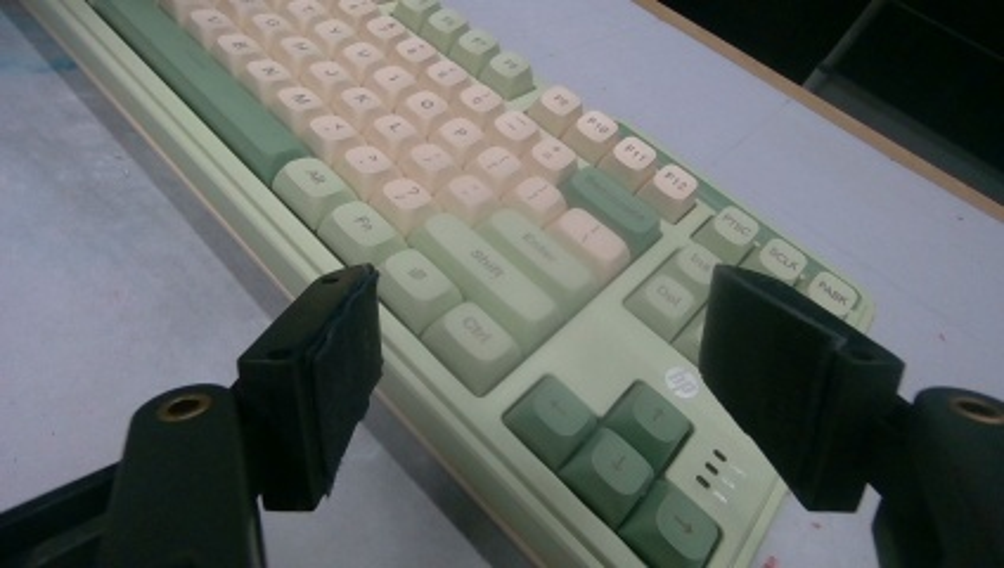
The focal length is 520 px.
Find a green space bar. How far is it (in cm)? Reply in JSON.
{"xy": [259, 138], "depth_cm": 16.3}
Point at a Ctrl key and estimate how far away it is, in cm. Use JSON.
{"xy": [465, 337], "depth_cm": 13.5}
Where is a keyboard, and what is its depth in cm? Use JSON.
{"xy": [368, 133], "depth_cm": 18.0}
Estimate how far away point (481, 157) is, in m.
0.181
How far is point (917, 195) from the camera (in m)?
0.327
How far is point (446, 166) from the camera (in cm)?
17.3
